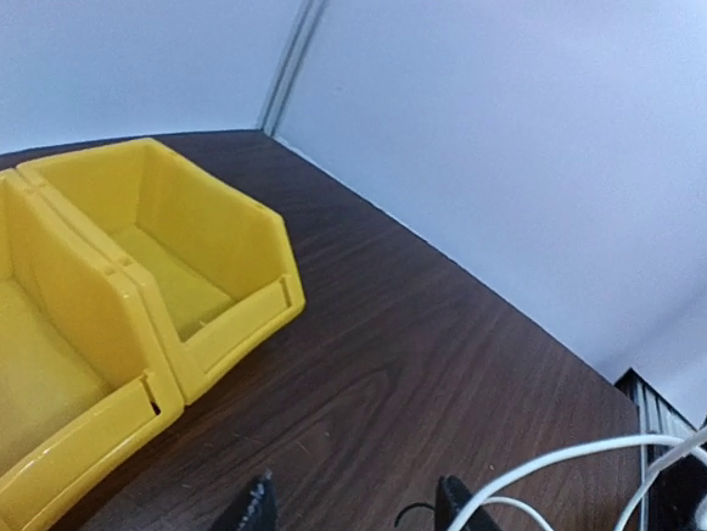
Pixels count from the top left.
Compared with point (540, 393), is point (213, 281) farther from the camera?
No.

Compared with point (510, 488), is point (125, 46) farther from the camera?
Yes.

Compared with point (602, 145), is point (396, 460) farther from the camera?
No.

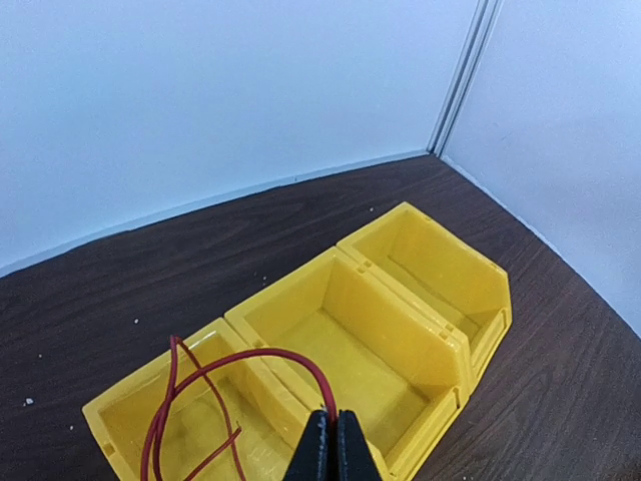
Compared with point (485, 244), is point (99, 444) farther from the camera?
No.

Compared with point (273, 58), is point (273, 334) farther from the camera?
No.

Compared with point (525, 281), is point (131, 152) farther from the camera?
No.

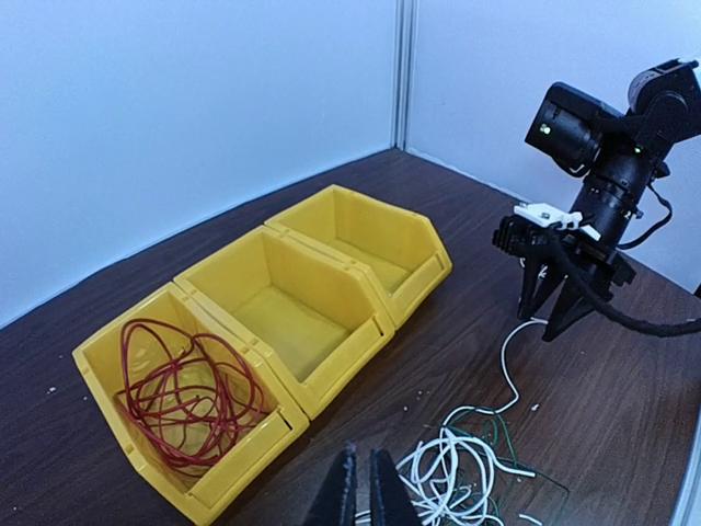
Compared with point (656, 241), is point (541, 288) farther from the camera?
No.

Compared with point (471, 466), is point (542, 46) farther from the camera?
Yes.

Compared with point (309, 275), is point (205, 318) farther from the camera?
No.

